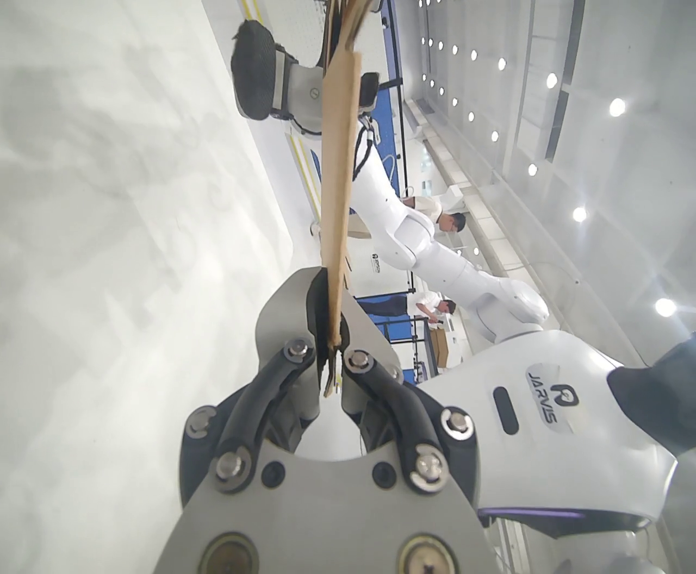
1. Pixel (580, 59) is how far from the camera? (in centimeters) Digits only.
279
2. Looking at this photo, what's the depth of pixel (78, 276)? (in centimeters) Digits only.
20
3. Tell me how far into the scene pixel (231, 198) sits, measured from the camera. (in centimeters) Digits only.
45
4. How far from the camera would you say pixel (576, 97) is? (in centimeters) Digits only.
304
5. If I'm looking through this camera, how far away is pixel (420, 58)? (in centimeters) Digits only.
562
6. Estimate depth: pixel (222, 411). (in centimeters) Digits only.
8
